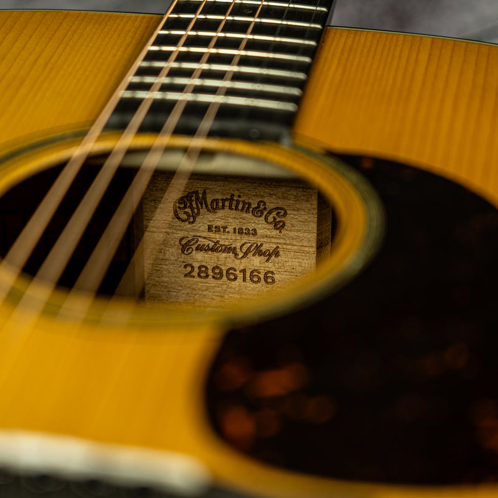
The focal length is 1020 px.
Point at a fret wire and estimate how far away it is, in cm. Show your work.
Pixel: (211, 99)
Endpoints: (122, 93), (297, 106)
Size in the image = sqrt((297 - 122)^2 + (106 - 93)^2) = 175 px
Physical size ≈ 5.6 cm
Distance from the camera = focal length * physical size / size in the image = 1020 * 5.6 / 175 = 32.6 cm
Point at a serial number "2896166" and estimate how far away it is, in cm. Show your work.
Pixel: (230, 274)
Endpoints: (183, 266), (274, 277)
Size in the image = sqrt((274 - 183)^2 + (277 - 266)^2) = 92 px
Physical size ≈ 3.2 cm
Distance from the camera = focal length * physical size / size in the image = 1020 * 3.2 / 92 = 35.5 cm
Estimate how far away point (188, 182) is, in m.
0.351
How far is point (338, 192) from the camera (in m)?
0.292
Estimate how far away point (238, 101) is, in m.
0.326
